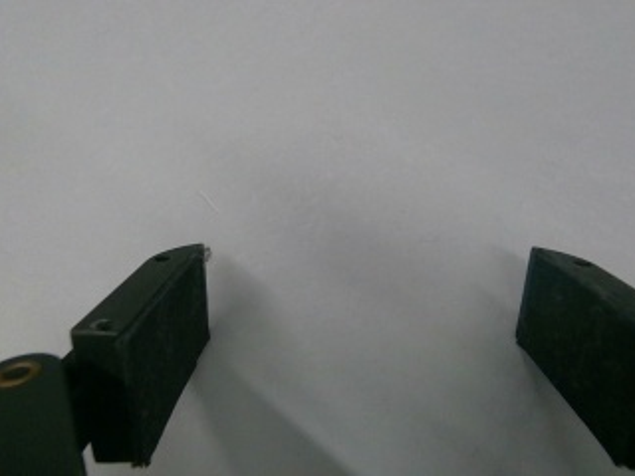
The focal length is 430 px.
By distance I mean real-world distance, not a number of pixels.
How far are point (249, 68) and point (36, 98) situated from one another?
0.231 ft

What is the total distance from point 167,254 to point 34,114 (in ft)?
0.309

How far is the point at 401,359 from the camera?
99 mm

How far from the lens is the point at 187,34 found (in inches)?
6.21

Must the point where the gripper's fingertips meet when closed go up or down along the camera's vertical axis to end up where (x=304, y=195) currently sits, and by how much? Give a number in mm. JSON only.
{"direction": "up", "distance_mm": 19}

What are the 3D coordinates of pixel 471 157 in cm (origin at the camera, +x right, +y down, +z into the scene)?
(4.6, -2.4, 12.8)

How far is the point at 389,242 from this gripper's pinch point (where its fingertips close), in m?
0.011

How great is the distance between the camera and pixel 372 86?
14.3cm

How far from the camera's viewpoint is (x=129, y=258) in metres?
0.112

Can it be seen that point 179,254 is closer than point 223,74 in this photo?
Yes

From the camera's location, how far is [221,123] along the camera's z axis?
13.6 cm

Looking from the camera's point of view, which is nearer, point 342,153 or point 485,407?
point 485,407

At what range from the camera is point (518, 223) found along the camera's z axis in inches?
4.57

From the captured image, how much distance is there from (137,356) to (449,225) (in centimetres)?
8.5

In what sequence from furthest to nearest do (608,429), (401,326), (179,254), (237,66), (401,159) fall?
1. (237,66)
2. (401,159)
3. (401,326)
4. (179,254)
5. (608,429)

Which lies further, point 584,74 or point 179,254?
point 584,74

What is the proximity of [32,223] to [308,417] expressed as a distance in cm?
9.1

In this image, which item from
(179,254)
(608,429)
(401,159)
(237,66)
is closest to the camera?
(608,429)

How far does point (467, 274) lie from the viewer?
109 millimetres

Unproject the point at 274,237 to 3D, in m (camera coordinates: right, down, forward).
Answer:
(-0.011, 0.000, 0.115)

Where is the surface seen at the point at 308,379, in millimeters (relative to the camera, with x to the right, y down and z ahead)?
(-2, 32, 96)

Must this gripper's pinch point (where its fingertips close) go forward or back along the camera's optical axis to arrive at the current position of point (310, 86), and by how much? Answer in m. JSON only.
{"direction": "forward", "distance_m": 0.031}

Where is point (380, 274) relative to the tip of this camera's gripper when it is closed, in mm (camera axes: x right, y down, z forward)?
(6, 3, -3)

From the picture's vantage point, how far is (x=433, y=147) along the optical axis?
0.130m

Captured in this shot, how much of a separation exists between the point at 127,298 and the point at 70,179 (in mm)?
77

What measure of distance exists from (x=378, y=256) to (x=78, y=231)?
81mm

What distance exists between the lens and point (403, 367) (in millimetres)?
97
